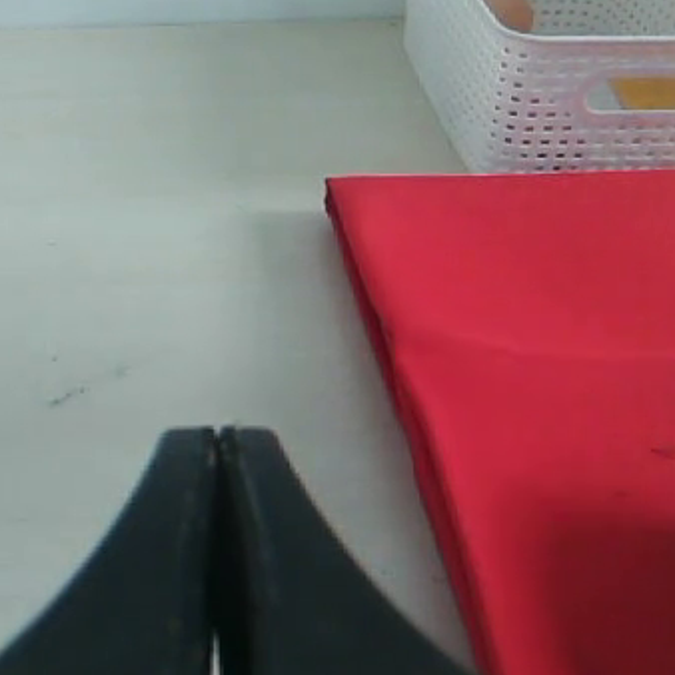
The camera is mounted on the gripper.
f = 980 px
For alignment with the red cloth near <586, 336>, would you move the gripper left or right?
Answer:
With the gripper as reference, the red cloth near <586, 336> sits to the right.
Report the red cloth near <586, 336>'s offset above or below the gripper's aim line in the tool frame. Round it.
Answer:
The gripper's vertical error to the red cloth near <586, 336>, expressed in its own frame, is 4 inches down.
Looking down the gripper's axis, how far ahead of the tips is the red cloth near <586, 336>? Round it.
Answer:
To be level with the red cloth near <586, 336>, the gripper must still advance 10 inches.
